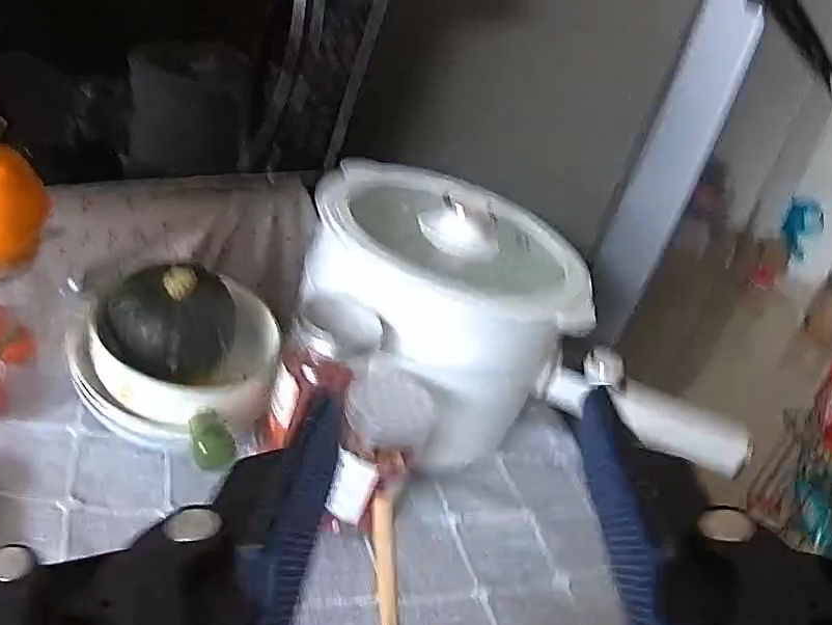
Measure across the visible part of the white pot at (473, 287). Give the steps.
True size: about 25.5 cm
Edge pixels: (365, 162), (526, 399)
Size in the image = sqrt((526 - 365)^2 + (399 - 162)^2) = 287 px
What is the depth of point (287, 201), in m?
0.71
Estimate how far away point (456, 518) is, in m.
0.48
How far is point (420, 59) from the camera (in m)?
0.82
